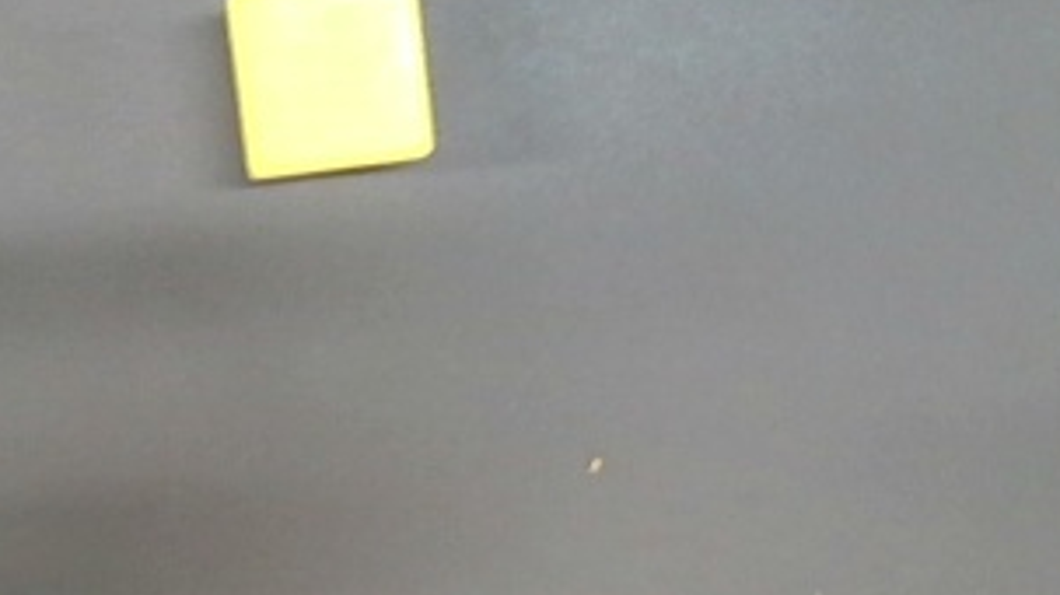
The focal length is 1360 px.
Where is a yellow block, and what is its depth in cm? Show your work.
Pixel: (330, 71)
Opposite edges: (228, 88), (433, 63)
Apparent size = sqrt((433 - 228)^2 + (88 - 63)^2) = 207 px
Physical size ≈ 5.4 cm
Depth = focal length * physical size / apparent size = 1360 * 5.4 / 207 = 35.5 cm
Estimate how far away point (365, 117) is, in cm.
35.3
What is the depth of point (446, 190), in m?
0.400
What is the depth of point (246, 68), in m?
0.352
